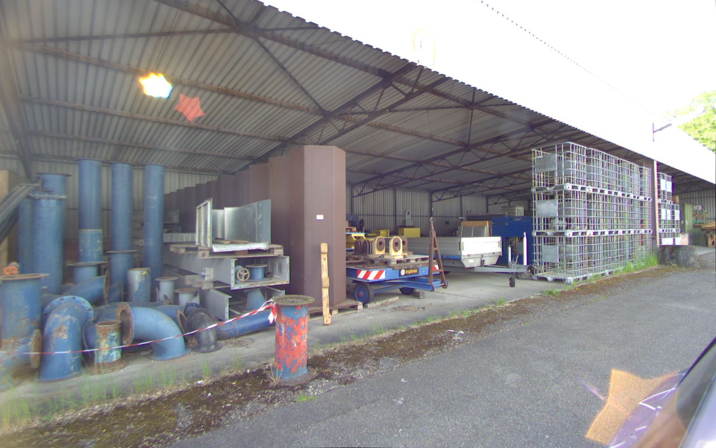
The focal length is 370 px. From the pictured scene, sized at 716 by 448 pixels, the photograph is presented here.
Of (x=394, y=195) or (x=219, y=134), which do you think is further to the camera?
(x=394, y=195)

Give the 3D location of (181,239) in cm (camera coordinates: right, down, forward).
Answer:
(-372, 40, 801)

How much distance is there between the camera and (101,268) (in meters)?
6.19

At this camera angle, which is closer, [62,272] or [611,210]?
[62,272]

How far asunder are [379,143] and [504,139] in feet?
18.1

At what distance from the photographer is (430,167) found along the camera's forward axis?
825 inches

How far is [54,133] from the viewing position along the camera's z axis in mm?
11953

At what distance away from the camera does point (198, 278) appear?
573 centimetres

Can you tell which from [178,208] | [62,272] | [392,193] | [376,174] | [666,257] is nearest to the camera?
[62,272]

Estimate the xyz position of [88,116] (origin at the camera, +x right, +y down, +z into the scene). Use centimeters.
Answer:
(-788, -296, 1101)

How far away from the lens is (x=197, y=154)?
1540cm

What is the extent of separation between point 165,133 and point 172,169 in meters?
4.34

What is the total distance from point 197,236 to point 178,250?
1021 mm

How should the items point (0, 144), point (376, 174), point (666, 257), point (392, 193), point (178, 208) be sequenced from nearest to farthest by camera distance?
1. point (178, 208)
2. point (0, 144)
3. point (666, 257)
4. point (376, 174)
5. point (392, 193)

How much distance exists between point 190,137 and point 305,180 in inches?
364

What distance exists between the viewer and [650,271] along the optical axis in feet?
37.7

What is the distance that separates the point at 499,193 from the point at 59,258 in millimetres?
31203

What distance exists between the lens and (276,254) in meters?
5.58

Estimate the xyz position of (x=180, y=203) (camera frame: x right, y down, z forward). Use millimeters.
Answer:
(-5732, -515, 12267)

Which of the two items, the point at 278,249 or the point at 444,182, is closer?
the point at 278,249

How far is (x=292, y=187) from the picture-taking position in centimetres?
624

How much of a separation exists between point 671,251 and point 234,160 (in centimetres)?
1762

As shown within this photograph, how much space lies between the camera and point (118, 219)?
20.7ft
